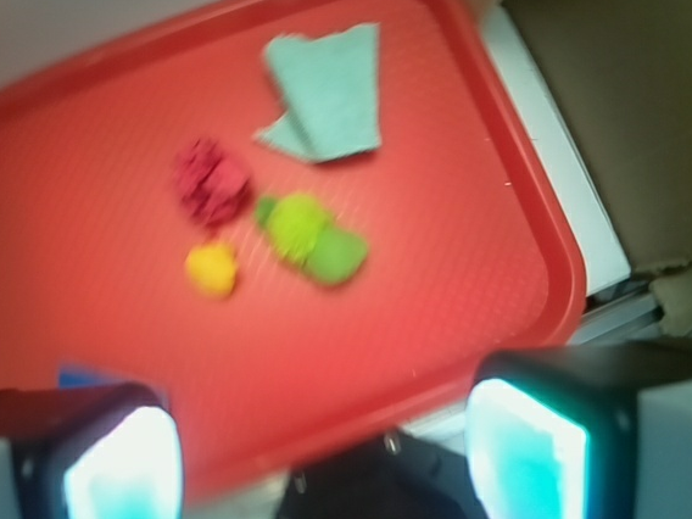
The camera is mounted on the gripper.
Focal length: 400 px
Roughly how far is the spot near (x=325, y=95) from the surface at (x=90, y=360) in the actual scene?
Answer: 0.263 m
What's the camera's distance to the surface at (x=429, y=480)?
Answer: 0.250 m
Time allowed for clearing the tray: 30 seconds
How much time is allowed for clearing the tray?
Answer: The time allowed for clearing the tray is 30 seconds.
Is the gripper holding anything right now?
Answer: No, the gripper's fingers are apart with nothing held between them.
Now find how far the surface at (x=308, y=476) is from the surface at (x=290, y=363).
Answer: 0.076 m
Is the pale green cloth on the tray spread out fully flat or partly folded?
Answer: The pale green cloth is partly folded.
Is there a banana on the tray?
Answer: No, there is no banana on the tray.
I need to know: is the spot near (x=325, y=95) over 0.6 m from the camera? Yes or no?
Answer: no
